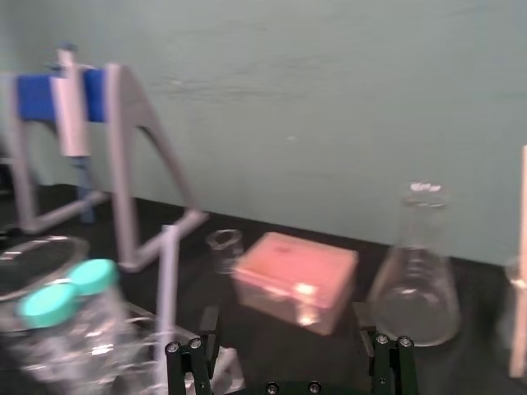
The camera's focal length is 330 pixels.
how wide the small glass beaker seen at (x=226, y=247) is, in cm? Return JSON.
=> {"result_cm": 4}
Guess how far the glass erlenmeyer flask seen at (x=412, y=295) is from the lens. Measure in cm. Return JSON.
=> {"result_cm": 33}
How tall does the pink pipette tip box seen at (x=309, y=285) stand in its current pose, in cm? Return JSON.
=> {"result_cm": 5}
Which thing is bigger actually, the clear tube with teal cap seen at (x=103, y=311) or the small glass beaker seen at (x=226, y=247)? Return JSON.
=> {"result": "clear tube with teal cap"}
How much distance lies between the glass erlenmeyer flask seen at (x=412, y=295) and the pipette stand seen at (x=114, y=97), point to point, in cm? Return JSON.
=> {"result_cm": 41}
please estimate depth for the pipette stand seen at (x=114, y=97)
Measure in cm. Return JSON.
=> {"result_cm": 40}
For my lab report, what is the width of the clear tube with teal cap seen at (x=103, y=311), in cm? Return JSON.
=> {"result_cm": 4}
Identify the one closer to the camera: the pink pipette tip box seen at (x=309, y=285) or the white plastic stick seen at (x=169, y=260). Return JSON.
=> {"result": "white plastic stick"}
